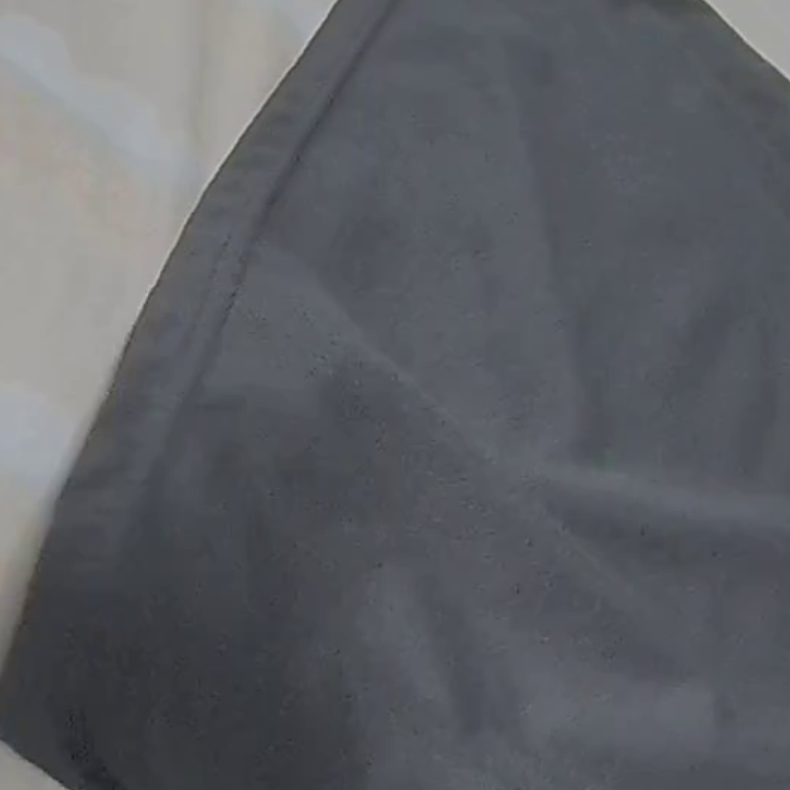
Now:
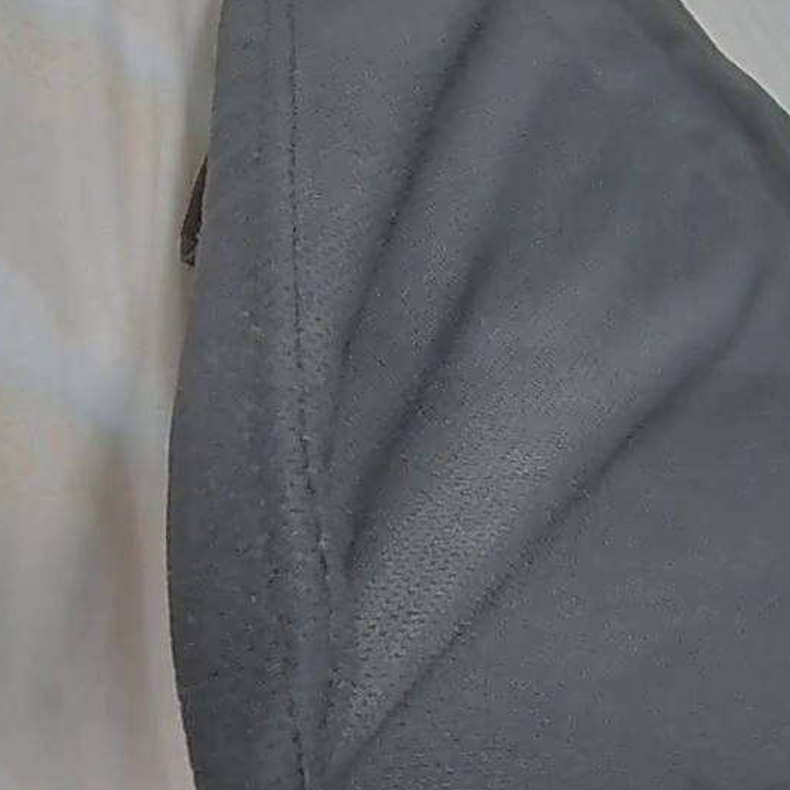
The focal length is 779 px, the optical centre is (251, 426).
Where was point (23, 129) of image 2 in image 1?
[91, 275]
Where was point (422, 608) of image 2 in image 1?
[401, 757]
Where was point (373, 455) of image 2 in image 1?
[379, 605]
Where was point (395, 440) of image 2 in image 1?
[406, 593]
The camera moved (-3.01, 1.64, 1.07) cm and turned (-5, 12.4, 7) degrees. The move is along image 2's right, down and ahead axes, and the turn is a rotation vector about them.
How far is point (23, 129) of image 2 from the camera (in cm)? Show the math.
Match in image 1: (91, 275)
Lens distortion: too large to triangulate
Depth ≈ 14.0 cm
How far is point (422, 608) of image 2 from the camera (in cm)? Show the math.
Match in image 1: (401, 757)
Lens distortion: too large to triangulate
Depth ≈ 15.2 cm
